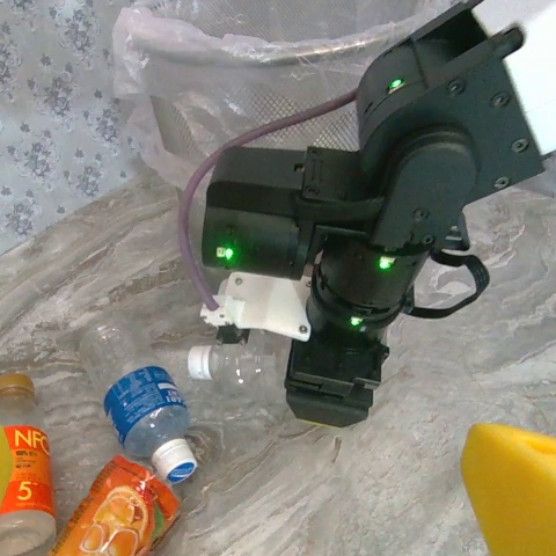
If the image is split into two equal columns numbered 0 and 1 from the right, which holds the white cap located at [174, 462], column 0 or column 1?
Column 1
After mirroring the image top-to-bottom, on which side of the gripper, left or right, would the blue-labelled bottle located at [144, 402] sit?
Left
When listing objects in order starting from the image's left edge, does the blue-labelled bottle located at [144, 402] come after or before the gripper?
Before
